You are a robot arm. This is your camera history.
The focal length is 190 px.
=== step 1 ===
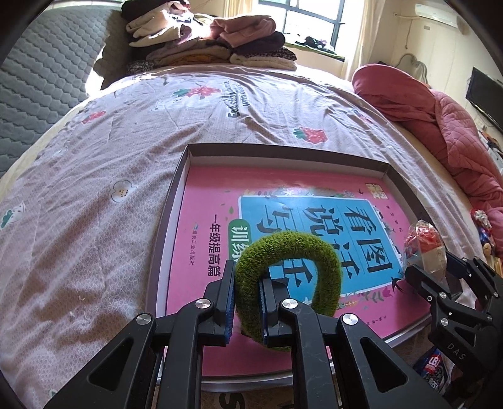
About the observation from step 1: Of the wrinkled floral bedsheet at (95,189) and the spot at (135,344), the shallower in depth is the spot at (135,344).
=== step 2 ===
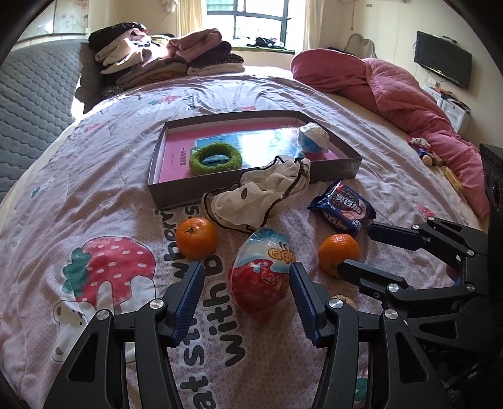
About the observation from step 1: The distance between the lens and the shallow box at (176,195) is 0.173 m.
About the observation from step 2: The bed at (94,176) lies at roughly 0.250 m from the camera.
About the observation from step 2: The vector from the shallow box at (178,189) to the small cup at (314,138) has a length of 0.203 m.
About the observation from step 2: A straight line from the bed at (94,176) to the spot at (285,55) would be 3.170 m long.
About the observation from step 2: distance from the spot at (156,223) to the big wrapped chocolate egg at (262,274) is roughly 0.143 m
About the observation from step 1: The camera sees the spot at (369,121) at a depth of 0.430 m.
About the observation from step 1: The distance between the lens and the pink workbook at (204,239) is 0.162 m.
